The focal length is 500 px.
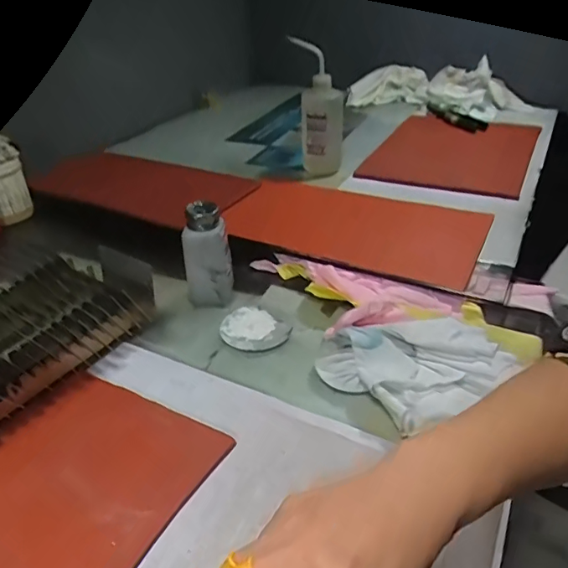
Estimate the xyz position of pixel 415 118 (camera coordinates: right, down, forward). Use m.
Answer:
(0.340, -0.429, 1.303)

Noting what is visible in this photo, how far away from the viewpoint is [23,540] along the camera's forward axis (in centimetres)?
38.2

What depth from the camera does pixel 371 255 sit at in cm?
99.9

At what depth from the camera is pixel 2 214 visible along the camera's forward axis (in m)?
0.87

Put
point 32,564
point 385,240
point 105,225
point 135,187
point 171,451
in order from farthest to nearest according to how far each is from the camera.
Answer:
point 135,187
point 385,240
point 105,225
point 171,451
point 32,564

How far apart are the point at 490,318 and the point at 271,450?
12.42 inches

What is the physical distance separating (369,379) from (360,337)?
0.143 feet

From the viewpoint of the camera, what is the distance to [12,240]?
3.013ft

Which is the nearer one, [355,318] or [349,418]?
[349,418]

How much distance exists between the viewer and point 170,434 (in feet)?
1.51

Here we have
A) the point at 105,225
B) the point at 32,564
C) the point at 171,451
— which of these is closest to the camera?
the point at 32,564

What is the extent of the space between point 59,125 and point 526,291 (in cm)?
122.2

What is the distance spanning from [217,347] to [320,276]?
6.55 inches

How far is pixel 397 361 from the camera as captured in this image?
0.50m

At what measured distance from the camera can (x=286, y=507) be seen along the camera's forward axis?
267 mm

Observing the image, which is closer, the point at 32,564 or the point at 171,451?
the point at 32,564

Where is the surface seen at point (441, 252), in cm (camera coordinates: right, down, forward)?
(28.6, -5.7, 91.3)

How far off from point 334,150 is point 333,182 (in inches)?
2.63

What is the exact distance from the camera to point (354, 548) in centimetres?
23.1

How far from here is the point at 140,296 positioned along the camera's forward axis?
0.58 m

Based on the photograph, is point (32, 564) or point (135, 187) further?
point (135, 187)

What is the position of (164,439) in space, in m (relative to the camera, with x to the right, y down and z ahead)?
(-0.108, 0.141, 0.456)

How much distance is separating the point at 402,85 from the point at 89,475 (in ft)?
4.31
